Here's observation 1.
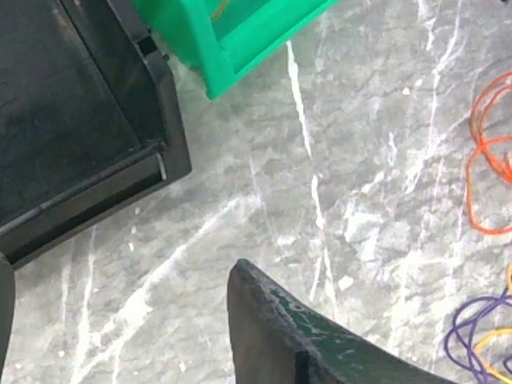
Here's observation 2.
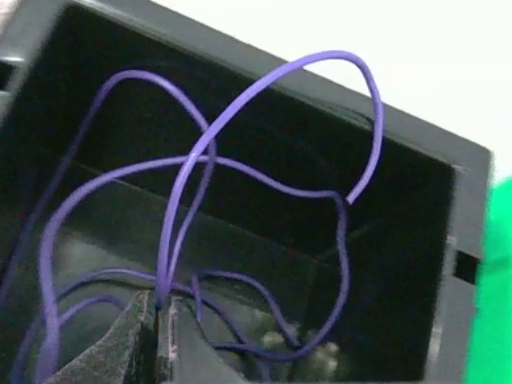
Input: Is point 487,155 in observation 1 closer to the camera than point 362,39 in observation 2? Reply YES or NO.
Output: NO
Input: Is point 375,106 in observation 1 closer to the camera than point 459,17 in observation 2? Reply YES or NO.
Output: NO
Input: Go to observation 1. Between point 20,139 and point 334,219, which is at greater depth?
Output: point 334,219
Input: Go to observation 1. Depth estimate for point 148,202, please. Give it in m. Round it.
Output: 0.33 m
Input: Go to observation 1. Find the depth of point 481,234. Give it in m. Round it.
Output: 0.40 m
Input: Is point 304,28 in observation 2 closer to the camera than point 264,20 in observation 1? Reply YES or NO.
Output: YES
